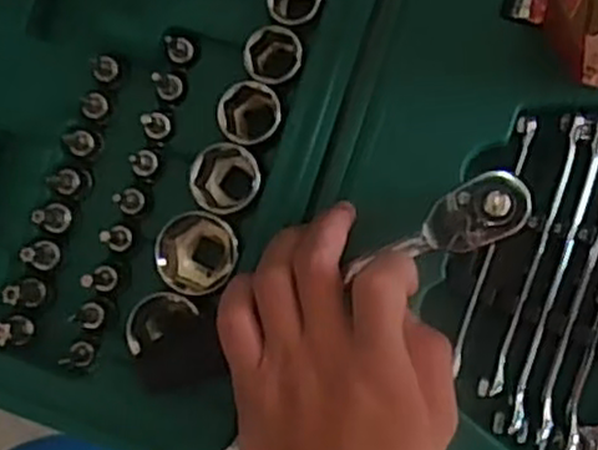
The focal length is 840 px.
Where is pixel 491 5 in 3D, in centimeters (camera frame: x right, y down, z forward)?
(9.3, -10.6, 40.0)

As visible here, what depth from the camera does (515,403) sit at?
1.300ft

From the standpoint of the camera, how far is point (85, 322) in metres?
0.43

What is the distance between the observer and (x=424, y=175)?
39.9cm

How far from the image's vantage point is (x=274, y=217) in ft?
1.33

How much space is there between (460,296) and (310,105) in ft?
0.39

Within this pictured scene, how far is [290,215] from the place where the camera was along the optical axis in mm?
404

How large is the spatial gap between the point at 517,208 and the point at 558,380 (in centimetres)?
9.1

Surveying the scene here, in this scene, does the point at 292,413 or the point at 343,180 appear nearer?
the point at 292,413

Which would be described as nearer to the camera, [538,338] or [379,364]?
[379,364]

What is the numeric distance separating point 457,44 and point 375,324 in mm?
146

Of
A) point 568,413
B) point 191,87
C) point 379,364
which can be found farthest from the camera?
point 191,87

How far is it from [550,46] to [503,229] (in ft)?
0.32

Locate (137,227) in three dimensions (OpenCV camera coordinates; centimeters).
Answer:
(-8.4, 0.1, 43.8)

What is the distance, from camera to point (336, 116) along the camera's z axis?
0.41 m

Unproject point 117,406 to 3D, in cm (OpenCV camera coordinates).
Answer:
(-8.9, 8.9, 41.3)

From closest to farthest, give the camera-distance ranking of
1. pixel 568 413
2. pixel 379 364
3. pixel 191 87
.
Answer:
pixel 379 364 → pixel 568 413 → pixel 191 87

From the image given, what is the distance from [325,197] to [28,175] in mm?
160

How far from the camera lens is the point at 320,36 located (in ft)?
1.34

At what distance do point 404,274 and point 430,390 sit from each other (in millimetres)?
58

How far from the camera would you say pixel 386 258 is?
350 millimetres

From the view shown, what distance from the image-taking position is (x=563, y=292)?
399mm

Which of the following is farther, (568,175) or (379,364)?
(568,175)
